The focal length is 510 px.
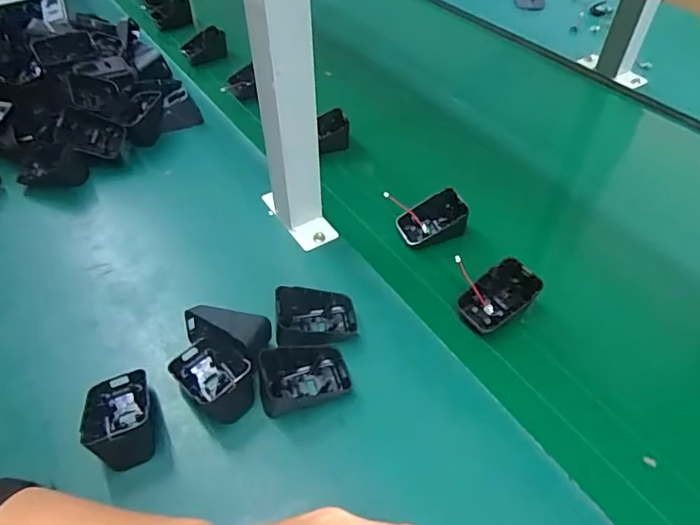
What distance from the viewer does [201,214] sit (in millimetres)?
551

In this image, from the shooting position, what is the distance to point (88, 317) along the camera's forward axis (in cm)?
45.4

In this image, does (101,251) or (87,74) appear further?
(87,74)

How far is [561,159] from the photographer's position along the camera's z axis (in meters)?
0.721

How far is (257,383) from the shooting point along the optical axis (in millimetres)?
412

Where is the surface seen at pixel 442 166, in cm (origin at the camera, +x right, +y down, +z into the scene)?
(12.8, -13.4, 69.4)

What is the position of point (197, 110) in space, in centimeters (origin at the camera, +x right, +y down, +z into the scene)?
(-19.9, -19.9, 65.4)

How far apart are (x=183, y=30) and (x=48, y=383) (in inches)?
25.57

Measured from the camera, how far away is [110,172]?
0.576 metres

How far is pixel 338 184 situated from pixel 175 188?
186 millimetres

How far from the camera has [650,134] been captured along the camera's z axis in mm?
709

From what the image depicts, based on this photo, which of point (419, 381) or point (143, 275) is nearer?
point (419, 381)

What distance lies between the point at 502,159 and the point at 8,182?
0.607 metres

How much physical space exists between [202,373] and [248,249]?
0.146 m

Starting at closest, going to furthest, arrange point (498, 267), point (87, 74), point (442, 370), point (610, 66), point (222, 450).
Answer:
point (222, 450), point (442, 370), point (498, 267), point (87, 74), point (610, 66)

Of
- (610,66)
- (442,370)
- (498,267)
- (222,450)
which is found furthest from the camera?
(610,66)

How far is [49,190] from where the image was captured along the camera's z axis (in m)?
0.558

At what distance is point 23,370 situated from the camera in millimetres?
418

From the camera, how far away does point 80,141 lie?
566mm

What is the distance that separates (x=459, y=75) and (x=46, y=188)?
1.900ft

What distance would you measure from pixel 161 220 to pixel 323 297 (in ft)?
0.697

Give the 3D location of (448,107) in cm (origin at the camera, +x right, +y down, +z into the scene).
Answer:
(14.7, -23.0, 73.7)

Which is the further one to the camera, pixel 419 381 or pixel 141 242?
pixel 141 242
